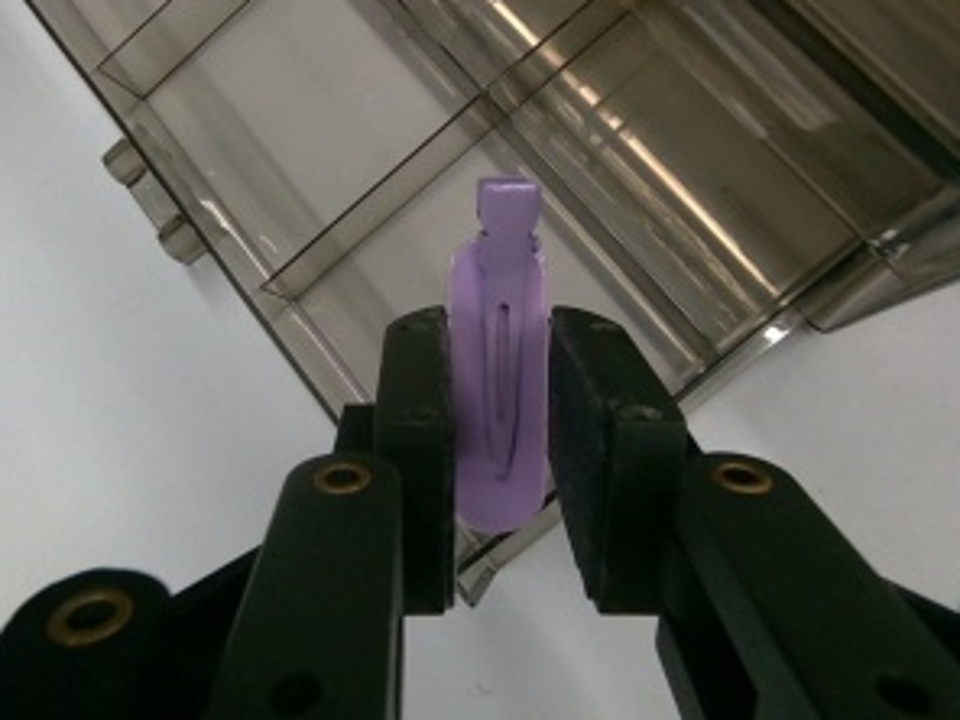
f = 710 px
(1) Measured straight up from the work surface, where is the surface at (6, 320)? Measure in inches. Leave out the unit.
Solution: 0.0
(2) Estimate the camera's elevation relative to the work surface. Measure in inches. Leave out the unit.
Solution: 6.3
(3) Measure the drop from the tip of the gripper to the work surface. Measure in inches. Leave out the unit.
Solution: 1.9
